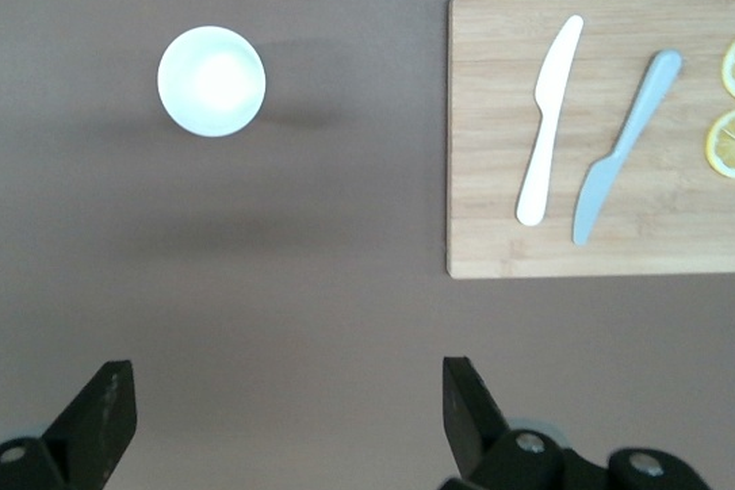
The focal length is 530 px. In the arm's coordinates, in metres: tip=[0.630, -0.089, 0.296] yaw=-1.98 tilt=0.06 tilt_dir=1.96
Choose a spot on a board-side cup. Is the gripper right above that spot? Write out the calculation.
Board-side cup: pixel (211, 83)
Where the gripper would land: (321, 189)
Offset right in the image ≈ -0.078 m
Offset up in the image ≈ 0.092 m
Image right, in the arm's axes = (cos(yaw), sin(yaw)) = (cos(-1.98), sin(-1.98)) = (-0.398, -0.917)
Image up, in the arm's axes = (-sin(yaw), cos(yaw)) = (0.917, -0.398)
Move = offset right × image right + offset up × image up = -0.078 × (-0.398, -0.917) + 0.092 × (0.917, -0.398) = (0.115, 0.035) m
Target = tip + move = (0.630, -0.089) + (0.115, 0.035) = (0.745, -0.054) m
Distance to move = √(0.115² + 0.035²) = 0.120 m
Lined up (within 0.02 m)? 0.120 ≥ 0.02, so no
